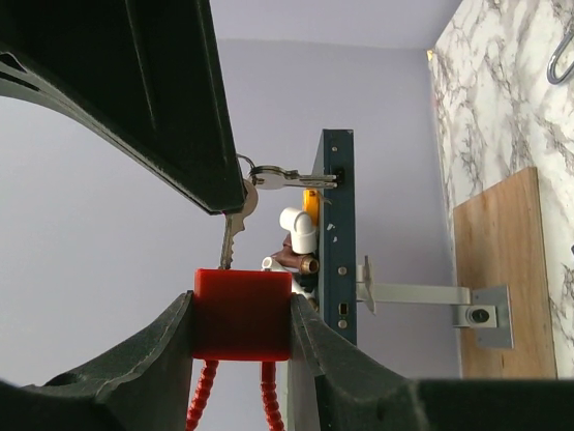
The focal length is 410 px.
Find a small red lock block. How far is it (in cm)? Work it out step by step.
Location: (241, 306)
Edge pixels: (240, 360), (243, 272)
Apparent size = √((243 - 240)² + (360 - 272)²) = 88 px
True size ≈ 2.9 cm
Depth = focal length × true size / apparent size = 410 × 2.9 / 88 = 13.5 cm
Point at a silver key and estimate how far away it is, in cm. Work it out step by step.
Location: (234, 227)
Edge pixels: (220, 259), (252, 184)
Apparent size = √((252 - 220)² + (259 - 184)²) = 82 px
True size ≈ 2.9 cm
Depth = focal length × true size / apparent size = 410 × 2.9 / 82 = 14.5 cm
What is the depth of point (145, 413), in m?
0.078
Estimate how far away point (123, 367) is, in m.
0.082
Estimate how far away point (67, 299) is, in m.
0.773
